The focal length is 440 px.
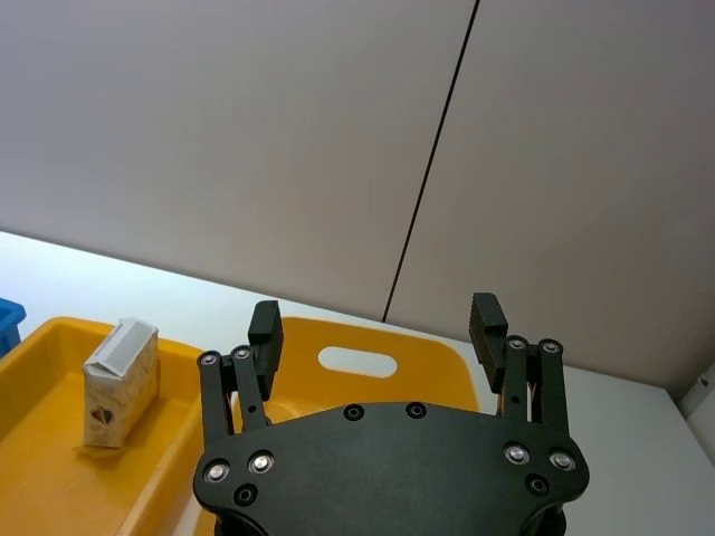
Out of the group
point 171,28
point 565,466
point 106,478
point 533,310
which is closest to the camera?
point 565,466

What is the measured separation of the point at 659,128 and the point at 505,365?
39.6cm

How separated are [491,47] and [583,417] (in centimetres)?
45.5

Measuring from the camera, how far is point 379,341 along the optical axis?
436 millimetres

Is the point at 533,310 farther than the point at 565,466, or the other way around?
the point at 533,310

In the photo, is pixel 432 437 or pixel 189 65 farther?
pixel 189 65

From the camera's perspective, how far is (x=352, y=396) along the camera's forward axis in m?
0.481

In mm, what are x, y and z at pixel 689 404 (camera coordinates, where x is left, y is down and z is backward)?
(-460, 192, -604)

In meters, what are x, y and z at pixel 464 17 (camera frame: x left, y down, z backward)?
(-0.096, -0.228, -0.398)

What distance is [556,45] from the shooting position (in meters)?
0.393

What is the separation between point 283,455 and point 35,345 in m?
0.401

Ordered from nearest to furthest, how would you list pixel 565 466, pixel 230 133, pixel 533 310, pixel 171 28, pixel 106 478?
1. pixel 565 466
2. pixel 106 478
3. pixel 171 28
4. pixel 230 133
5. pixel 533 310

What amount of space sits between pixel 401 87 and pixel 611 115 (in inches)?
8.08

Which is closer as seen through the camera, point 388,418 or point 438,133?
point 388,418

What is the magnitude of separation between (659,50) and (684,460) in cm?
47.4

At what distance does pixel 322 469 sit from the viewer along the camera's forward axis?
10.1 centimetres

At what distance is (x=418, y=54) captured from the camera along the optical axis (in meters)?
0.423

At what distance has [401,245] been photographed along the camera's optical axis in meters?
0.567

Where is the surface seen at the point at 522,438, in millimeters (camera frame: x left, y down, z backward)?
(-40, 43, -108)

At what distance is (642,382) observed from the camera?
626 mm

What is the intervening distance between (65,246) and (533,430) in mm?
733

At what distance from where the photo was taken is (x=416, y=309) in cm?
62.0

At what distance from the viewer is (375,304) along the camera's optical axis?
62.5 cm
